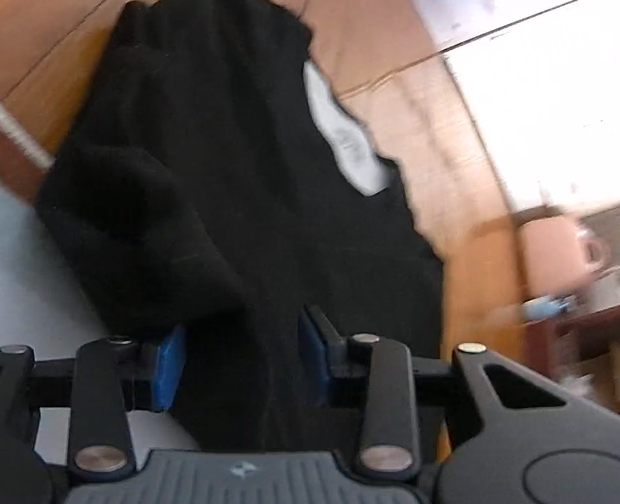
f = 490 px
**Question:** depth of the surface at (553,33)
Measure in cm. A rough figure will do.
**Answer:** The surface at (553,33) sits 107 centimetres from the camera.

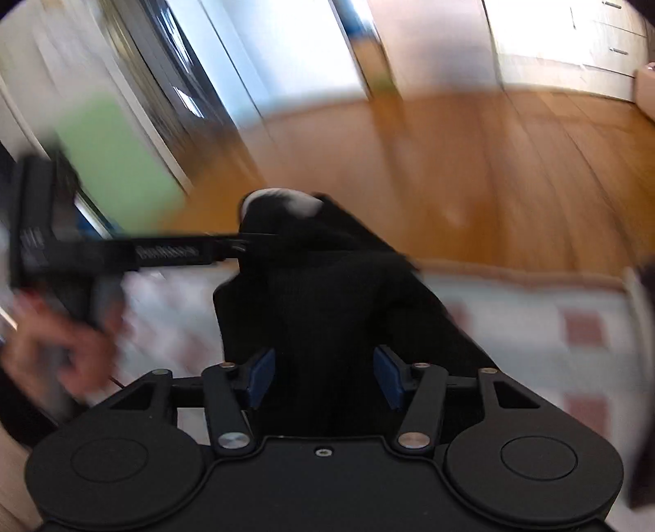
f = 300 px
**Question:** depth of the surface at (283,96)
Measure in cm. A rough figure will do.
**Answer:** The surface at (283,96) sits 144 centimetres from the camera.

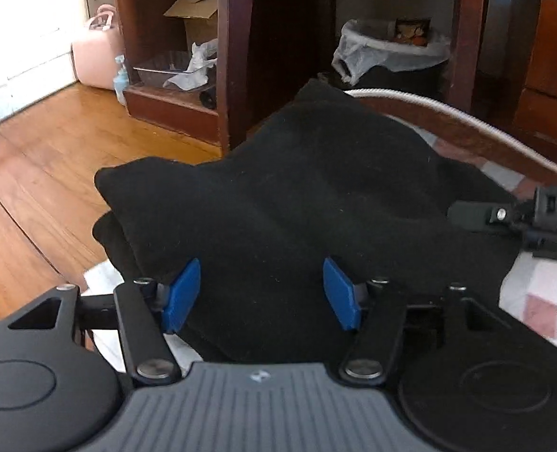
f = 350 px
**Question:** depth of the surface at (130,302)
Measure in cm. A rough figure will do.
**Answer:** The surface at (130,302) sits 9 centimetres from the camera.

